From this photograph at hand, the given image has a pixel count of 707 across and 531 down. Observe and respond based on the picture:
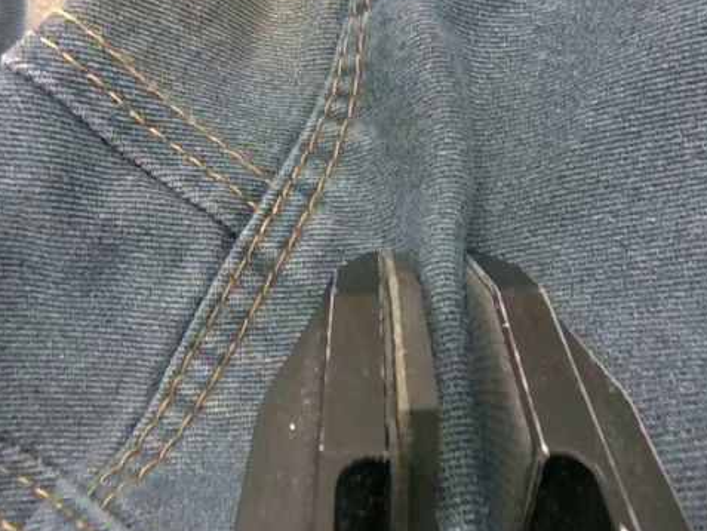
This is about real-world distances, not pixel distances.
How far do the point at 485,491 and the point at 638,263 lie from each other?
0.044 metres

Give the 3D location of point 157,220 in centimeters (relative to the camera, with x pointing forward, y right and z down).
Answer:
(10.7, -3.5, -0.8)

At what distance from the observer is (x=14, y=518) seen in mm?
94

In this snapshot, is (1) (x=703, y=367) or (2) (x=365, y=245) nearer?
(1) (x=703, y=367)

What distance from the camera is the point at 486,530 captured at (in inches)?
2.82

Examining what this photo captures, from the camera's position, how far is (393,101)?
0.107m

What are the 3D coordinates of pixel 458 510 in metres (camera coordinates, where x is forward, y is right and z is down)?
(0.073, 0.013, 0.031)

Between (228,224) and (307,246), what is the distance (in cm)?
1.6

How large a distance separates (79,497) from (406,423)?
0.060m

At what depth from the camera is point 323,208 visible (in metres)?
0.106

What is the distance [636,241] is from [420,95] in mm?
45

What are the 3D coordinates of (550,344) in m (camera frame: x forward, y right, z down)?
(0.070, 0.024, 0.010)

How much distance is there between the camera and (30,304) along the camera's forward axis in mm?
100

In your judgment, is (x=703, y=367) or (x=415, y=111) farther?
(x=415, y=111)

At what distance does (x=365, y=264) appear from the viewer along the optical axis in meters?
0.086

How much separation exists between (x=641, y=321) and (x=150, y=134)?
0.293 ft

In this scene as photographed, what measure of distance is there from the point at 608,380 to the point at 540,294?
15mm

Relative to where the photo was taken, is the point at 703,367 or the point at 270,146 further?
the point at 270,146

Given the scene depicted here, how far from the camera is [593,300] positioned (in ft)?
0.300

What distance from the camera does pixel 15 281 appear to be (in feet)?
0.326

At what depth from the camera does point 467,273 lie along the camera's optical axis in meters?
0.087
